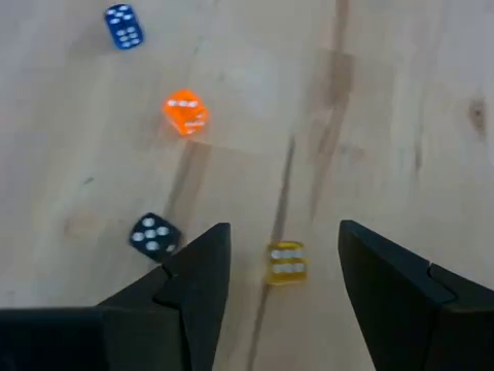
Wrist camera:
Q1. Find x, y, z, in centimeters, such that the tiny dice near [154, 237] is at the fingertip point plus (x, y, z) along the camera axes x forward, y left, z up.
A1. (0.7, 4.6, 0.0)

